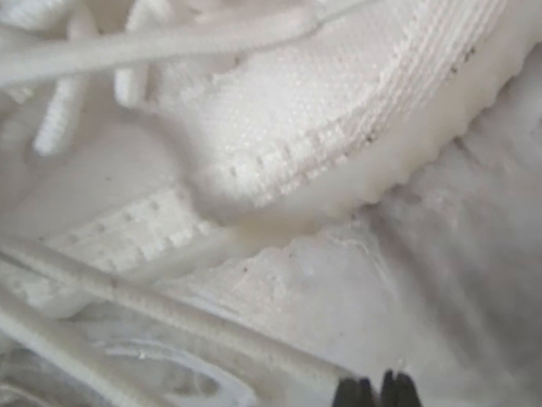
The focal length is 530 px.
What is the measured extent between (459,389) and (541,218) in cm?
4.5

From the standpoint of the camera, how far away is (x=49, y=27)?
3.50 inches

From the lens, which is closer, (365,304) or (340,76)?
(340,76)

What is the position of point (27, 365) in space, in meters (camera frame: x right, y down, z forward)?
(-0.065, 0.040, 0.173)

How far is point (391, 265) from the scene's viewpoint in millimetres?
132

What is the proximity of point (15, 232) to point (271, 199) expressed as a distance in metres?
0.044

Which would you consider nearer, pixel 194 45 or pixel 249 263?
pixel 194 45

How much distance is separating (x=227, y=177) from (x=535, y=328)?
83mm

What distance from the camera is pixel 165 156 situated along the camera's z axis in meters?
0.101

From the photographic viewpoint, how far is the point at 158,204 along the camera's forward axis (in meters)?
0.104

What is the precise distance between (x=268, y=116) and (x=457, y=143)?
0.168 feet

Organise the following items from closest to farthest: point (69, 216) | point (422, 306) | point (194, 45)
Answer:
point (194, 45) → point (69, 216) → point (422, 306)

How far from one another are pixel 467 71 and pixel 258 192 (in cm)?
4.3

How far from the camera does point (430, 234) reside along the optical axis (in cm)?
12.7

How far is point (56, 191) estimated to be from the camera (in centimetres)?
10.4

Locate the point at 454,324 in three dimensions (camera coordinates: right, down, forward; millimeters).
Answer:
(46, 28, 131)

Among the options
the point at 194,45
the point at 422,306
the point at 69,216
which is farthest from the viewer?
the point at 422,306

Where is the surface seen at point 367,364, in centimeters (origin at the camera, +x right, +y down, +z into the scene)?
(2.6, 3.7, 14.0)

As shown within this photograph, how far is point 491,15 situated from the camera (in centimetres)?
8.5

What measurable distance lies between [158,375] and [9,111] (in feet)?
0.288

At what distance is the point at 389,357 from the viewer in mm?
138

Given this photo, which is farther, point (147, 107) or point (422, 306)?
point (422, 306)

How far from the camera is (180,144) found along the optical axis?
0.100 meters
